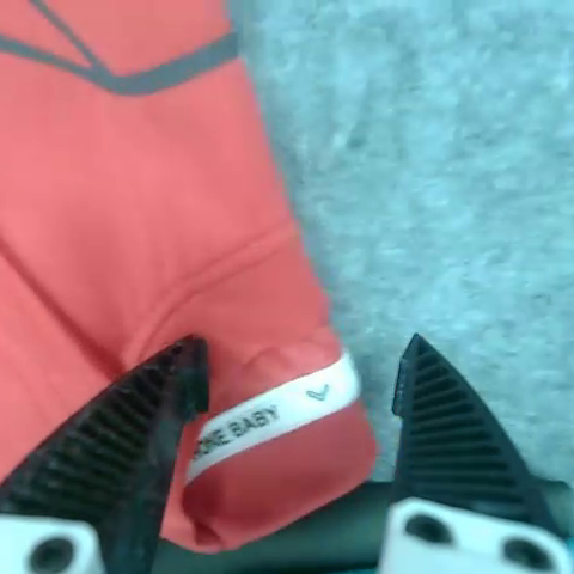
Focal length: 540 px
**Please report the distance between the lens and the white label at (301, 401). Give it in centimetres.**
It's roughly 12.7cm from the lens.

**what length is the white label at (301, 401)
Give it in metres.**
close to 0.044m

